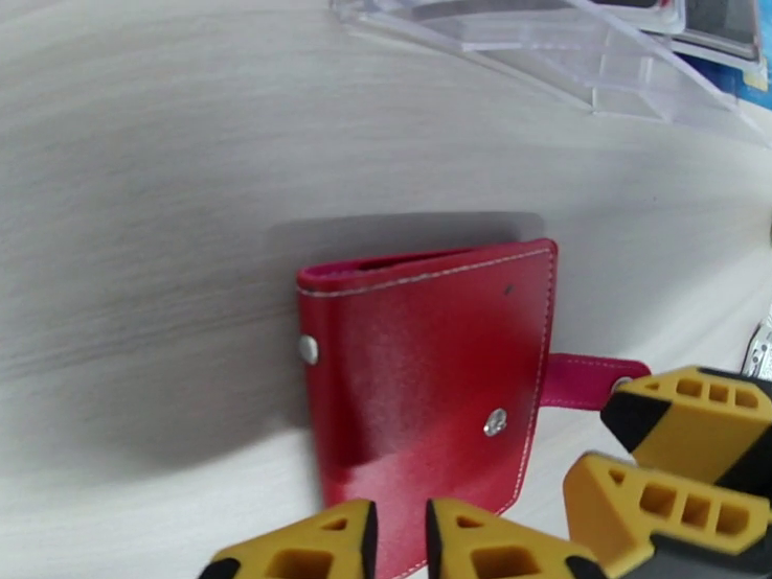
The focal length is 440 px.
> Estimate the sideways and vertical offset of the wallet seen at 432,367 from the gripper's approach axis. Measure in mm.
9 mm to the right, then 25 mm up
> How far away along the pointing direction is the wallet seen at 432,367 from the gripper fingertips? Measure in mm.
29 mm
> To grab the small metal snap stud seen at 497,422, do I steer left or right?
right
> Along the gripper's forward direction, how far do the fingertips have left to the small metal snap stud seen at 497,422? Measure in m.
0.039 m
